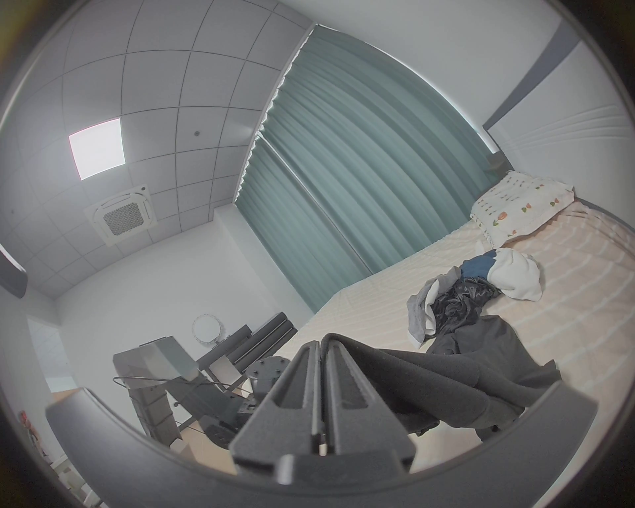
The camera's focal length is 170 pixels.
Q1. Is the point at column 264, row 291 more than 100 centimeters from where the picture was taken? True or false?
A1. True

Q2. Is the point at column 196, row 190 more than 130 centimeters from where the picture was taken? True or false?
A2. True

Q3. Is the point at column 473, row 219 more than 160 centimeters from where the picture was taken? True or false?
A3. False

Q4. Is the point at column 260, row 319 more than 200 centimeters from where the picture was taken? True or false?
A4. True

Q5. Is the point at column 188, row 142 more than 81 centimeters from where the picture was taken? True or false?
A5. True

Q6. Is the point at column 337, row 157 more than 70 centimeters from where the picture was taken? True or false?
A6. True

